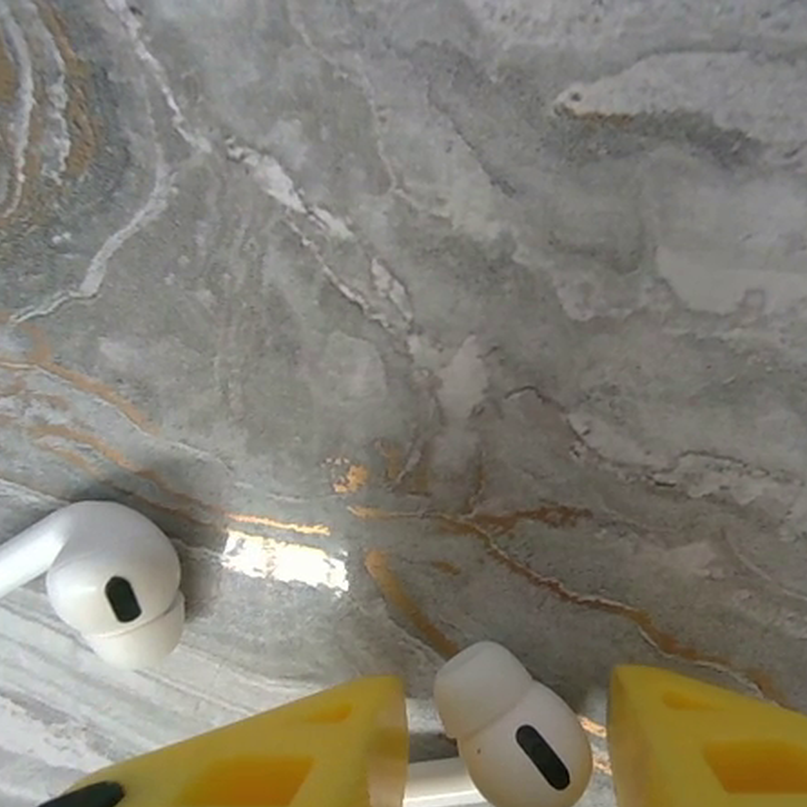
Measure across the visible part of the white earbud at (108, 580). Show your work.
True size ≈ 2.5 cm
Edge pixels: (15, 538), (183, 615)
Size in pixels = √((183 − 15)² + (615 − 538)²) = 185 px
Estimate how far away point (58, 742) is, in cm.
11.2
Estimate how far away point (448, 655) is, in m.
0.097
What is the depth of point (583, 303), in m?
0.082
